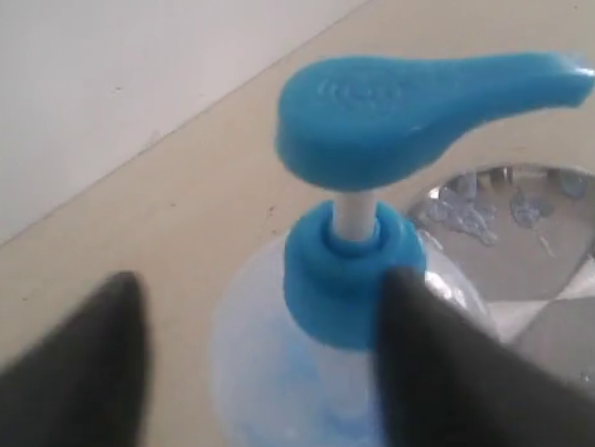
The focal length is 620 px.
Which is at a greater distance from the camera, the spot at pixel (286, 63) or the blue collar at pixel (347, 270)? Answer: the spot at pixel (286, 63)
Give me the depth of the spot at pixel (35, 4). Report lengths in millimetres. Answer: about 373 millimetres
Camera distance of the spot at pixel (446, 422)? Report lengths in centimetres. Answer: about 7.6 centimetres
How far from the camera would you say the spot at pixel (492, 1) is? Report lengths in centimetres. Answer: about 59.2 centimetres
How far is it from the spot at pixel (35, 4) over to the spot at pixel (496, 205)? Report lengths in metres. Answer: about 0.324 metres
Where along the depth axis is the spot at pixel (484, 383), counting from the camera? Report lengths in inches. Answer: about 2.9 inches
